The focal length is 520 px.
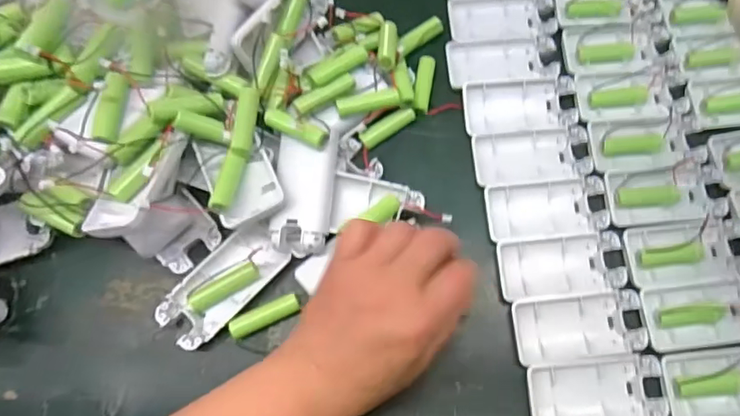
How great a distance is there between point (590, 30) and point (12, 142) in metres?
0.444

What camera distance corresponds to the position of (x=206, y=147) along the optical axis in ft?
1.323

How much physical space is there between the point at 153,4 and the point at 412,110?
0.209 meters

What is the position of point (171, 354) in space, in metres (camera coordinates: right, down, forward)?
(-0.136, 0.102, 0.398)

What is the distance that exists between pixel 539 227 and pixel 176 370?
28.4cm

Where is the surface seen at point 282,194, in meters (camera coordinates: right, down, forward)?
(-0.059, -0.010, 0.380)

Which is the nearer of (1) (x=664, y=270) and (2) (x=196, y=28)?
(1) (x=664, y=270)

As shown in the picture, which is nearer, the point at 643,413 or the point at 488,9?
the point at 643,413

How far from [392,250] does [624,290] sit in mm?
187

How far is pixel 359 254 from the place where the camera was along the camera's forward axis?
0.311m

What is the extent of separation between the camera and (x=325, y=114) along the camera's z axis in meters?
0.410

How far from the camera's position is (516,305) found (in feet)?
1.222

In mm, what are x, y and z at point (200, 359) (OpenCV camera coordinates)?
(-116, 106, 395)

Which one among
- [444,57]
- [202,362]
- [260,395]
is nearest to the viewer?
[260,395]

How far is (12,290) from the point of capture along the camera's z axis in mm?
426

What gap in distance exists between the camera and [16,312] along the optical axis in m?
0.420

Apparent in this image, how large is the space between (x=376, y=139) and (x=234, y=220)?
0.412 feet

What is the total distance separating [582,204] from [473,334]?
0.134 meters

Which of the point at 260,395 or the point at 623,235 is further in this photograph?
the point at 623,235

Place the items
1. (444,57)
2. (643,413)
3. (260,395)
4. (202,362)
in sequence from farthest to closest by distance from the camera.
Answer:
(444,57)
(202,362)
(643,413)
(260,395)

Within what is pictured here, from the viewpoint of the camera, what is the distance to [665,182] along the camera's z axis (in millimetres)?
390

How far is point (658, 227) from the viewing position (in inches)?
14.98

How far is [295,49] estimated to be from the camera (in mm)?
442
